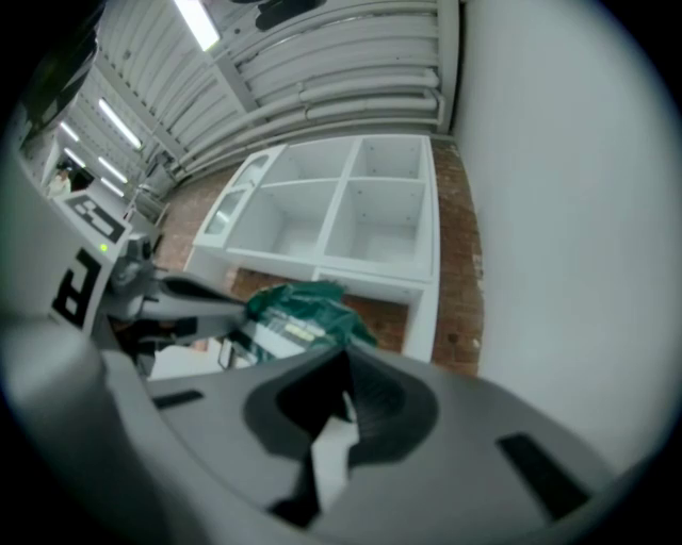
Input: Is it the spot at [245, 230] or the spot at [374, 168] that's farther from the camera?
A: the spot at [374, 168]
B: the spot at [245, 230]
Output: A
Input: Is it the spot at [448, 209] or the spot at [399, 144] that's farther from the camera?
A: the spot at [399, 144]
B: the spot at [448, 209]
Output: B
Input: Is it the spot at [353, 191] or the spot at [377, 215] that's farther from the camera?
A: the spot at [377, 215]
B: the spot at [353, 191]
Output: A
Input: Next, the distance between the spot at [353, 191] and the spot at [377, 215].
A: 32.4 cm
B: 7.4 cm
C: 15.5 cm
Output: C
